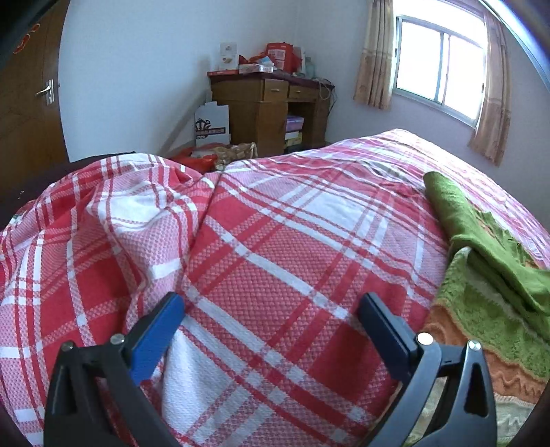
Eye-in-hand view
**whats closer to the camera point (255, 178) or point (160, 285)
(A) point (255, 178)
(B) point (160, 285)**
B

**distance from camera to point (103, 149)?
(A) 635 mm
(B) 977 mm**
B

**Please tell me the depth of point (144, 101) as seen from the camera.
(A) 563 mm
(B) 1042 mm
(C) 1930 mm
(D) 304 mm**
B

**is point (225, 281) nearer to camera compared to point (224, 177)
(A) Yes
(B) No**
A

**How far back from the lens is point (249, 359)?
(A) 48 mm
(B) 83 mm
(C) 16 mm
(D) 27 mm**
B

